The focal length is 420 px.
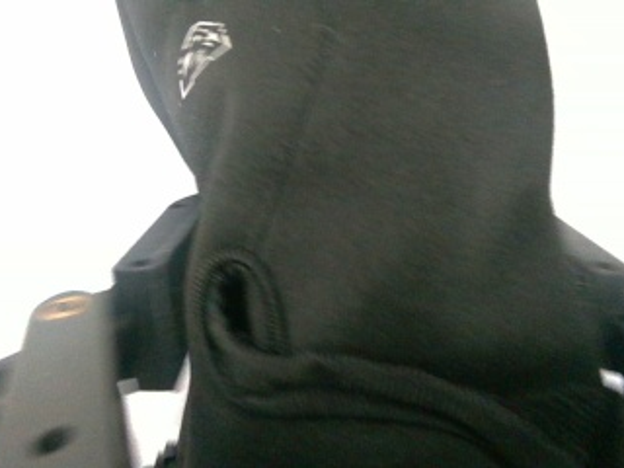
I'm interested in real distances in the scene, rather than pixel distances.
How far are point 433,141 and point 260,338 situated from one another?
0.045 metres

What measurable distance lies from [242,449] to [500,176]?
0.062 metres

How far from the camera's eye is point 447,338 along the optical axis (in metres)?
0.067

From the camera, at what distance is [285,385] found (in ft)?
0.215

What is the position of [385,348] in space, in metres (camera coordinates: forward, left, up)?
(0.068, -0.012, -0.018)

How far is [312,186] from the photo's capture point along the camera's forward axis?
74 mm

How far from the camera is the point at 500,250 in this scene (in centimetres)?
7.1

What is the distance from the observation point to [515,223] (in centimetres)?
7.2

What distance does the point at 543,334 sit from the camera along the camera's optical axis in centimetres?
6.7

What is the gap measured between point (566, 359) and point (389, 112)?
5.1 centimetres

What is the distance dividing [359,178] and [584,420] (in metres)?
0.052

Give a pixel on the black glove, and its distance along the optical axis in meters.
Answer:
(381, 223), 0.071 meters

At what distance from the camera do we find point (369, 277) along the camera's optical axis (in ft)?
0.226

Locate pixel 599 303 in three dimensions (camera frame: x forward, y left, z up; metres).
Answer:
(0.076, -0.053, -0.013)

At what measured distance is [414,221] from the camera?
0.071 m
